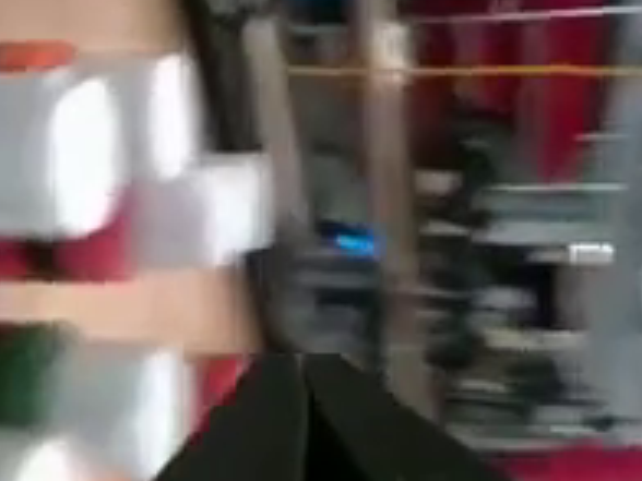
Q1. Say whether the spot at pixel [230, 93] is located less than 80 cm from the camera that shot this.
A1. yes

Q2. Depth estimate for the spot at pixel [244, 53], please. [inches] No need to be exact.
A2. Depth: 23 in.

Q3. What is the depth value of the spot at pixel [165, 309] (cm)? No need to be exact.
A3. The spot at pixel [165, 309] sits about 53 cm away.

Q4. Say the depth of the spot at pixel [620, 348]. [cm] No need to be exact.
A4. The depth is 378 cm.

